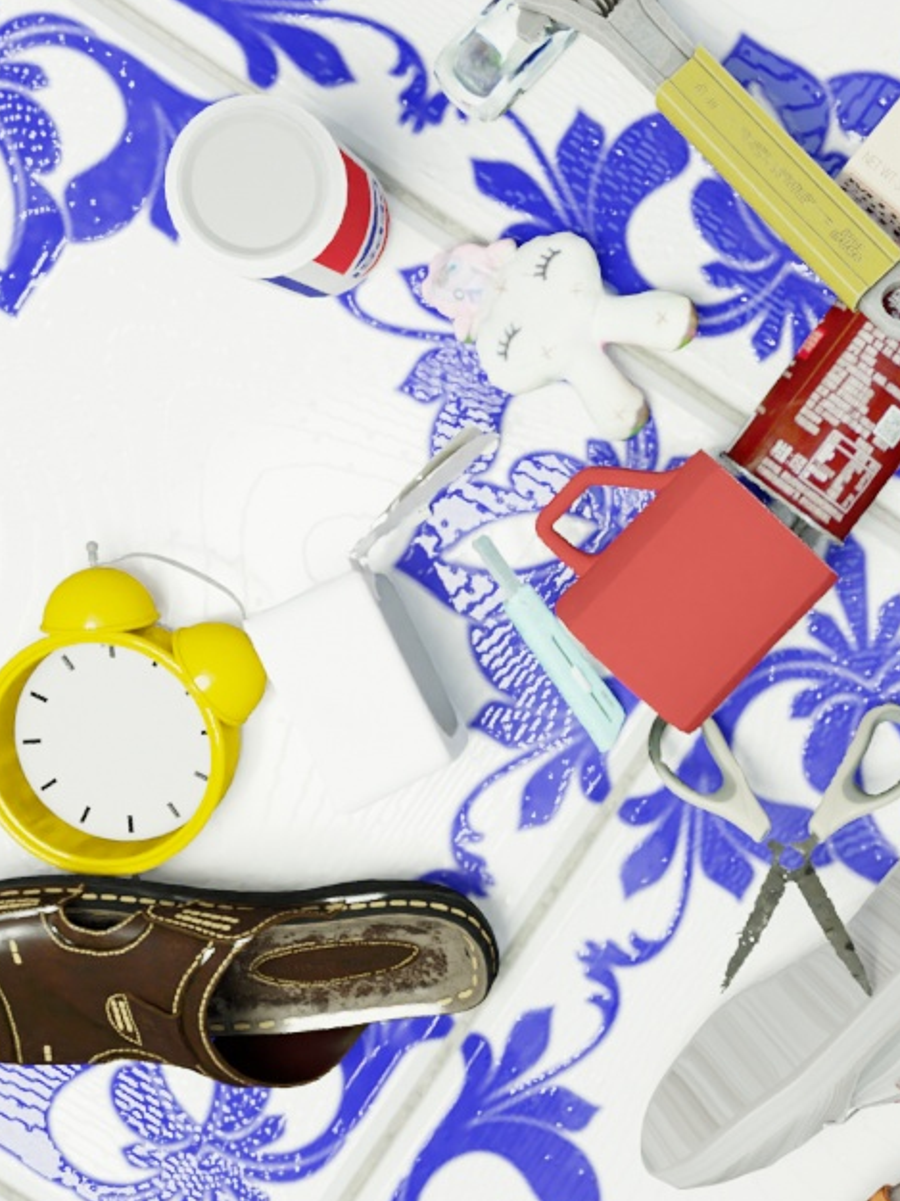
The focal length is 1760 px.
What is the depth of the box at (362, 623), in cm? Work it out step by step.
Edge pixels: (256, 651), (497, 439)
True span ≈ 14.1 cm
Span in pixels = √((497 - 256)² + (651 - 439)²) = 321 px
Distance from the camera = focal length × true span / span in pixels = 1760 × 14.1 / 321 = 77.3 cm
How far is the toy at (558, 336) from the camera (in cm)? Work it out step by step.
Edge pixels: (421, 291), (649, 417)
True span ≈ 11.7 cm
Span in pixels = √((649 - 421)² + (417 - 291)²) = 260 px
Distance from the camera = focal length × true span / span in pixels = 1760 × 11.7 / 260 = 79.2 cm
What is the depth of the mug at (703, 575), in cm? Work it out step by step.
Edge pixels: (567, 483), (759, 663)
True span ≈ 11.7 cm
Span in pixels = √((759 - 567)² + (663 - 483)²) = 263 px
Distance from the camera = focal length × true span / span in pixels = 1760 × 11.7 / 263 = 78.3 cm
